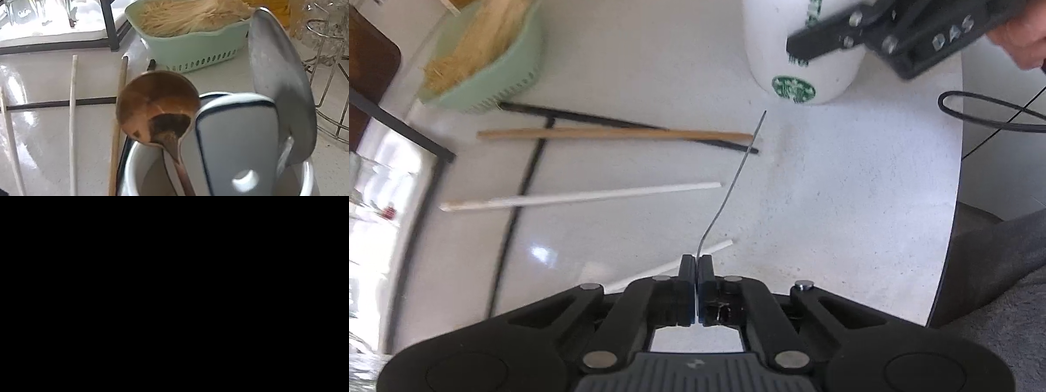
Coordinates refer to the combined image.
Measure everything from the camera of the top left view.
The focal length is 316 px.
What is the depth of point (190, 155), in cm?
10.3
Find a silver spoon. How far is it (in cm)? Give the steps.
Location: (278, 86)
Opposite edges: (257, 10), (306, 159)
Span in the image = √((306 − 257)² + (159 − 10)²) = 157 px
Real span ≈ 4.9 cm
Depth = focal length × real span / span in the image = 316 × 4.9 / 157 = 9.9 cm
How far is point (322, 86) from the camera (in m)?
0.342
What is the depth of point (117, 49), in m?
0.418
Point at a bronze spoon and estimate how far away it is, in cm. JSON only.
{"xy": [155, 112], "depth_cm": 9.9}
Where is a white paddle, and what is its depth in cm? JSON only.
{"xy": [235, 146], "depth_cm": 8.0}
